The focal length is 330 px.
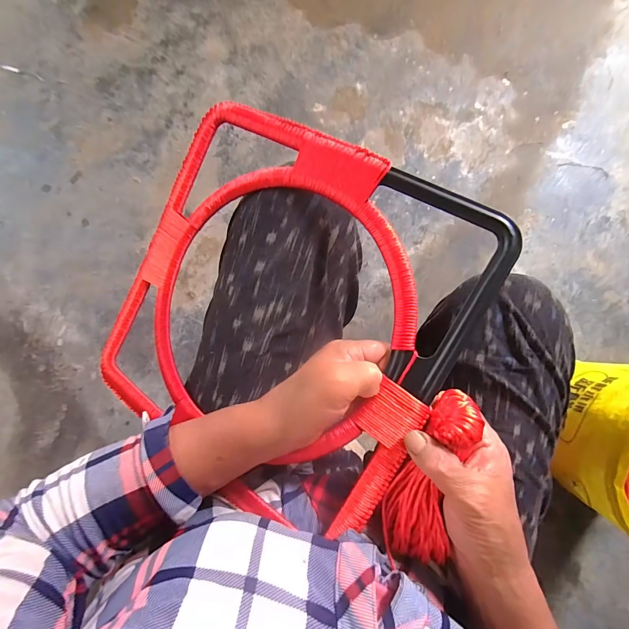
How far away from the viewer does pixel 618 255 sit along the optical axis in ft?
2.31

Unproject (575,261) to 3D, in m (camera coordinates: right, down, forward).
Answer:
(0.561, -0.114, 0.711)

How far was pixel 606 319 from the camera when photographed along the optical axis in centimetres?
69.3

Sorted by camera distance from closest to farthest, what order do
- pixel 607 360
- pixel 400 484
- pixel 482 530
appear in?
pixel 482 530 → pixel 400 484 → pixel 607 360

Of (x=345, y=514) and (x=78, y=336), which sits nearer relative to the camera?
(x=345, y=514)

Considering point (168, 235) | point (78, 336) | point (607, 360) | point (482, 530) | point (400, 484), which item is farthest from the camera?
point (78, 336)

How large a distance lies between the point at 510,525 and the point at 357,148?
0.32 m

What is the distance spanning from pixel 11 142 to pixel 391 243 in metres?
1.07

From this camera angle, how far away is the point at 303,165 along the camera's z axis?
300 millimetres

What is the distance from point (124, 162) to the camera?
2.694 feet

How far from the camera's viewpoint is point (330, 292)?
1.117 feet

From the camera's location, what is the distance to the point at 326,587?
0.715 ft

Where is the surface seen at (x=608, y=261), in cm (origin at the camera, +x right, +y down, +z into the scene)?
(62.7, -11.2, 70.4)

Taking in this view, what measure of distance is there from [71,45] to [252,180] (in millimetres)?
954

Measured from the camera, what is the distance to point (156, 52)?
84.4 centimetres

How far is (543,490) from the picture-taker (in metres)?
0.31

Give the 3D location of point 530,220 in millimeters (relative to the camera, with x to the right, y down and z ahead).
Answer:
(469, -205, 717)

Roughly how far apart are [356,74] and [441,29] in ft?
0.77

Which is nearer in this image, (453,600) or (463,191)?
(453,600)

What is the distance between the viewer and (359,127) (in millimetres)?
791

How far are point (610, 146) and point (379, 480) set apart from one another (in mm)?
920

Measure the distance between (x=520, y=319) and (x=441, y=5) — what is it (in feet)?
2.99

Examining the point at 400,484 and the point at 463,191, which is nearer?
the point at 400,484
